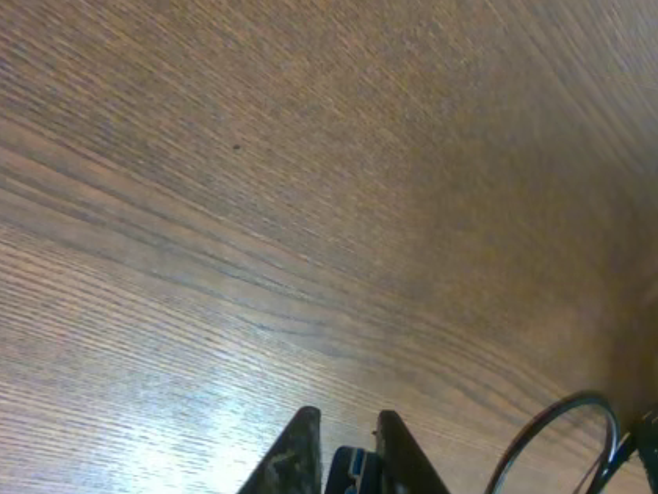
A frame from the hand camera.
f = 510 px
Input: What's the depth to the spot at pixel [57, 337]?
Output: Maybe 18.0 centimeters.
Input: What's the depth to the spot at pixel [556, 326]?
Output: Maybe 31.8 centimeters.
Input: What's the depth to the spot at pixel [323, 381]?
Output: Maybe 24.1 centimeters.
Input: What's the depth to the spot at pixel [506, 439]?
Output: Maybe 33.1 centimeters.
Input: What's the depth to the spot at pixel [75, 199]?
Output: Maybe 16.9 centimeters.
